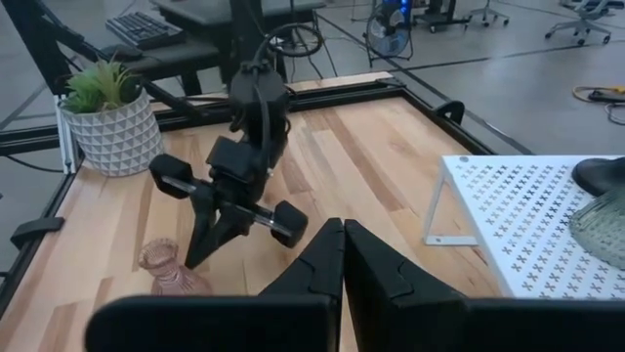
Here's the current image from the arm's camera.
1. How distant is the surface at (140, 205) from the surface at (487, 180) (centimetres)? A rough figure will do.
about 50 centimetres
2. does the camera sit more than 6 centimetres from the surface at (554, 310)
no
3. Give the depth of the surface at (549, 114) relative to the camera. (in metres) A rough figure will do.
about 2.52 metres
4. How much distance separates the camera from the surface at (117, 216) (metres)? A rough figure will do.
about 0.49 metres
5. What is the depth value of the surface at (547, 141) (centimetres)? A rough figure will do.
about 221 centimetres
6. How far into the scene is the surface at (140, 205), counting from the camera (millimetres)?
about 511 millimetres
